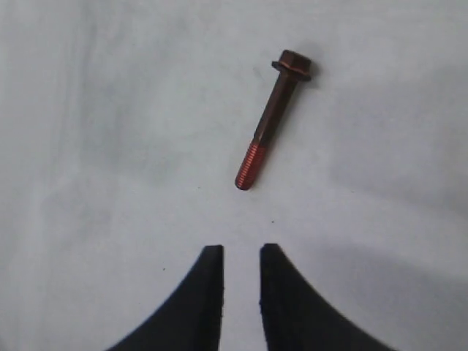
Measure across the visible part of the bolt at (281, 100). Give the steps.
True size ≈ 6.3 cm
Opposite edges: (259, 173), (296, 53)
Apparent size = sqrt((296 - 259)^2 + (173 - 53)^2) = 126 px
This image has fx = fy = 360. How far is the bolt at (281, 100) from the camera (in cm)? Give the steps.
Distance = focal length * true size / apparent size = 360 * 6.3 / 126 = 18.0 cm
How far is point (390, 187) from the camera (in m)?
0.17
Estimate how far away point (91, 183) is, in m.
0.24
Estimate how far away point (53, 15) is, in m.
0.24
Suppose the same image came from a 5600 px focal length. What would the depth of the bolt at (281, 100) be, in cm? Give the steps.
Distance = focal length * true size / apparent size = 5600 * 6.3 / 126 = 280.0 cm
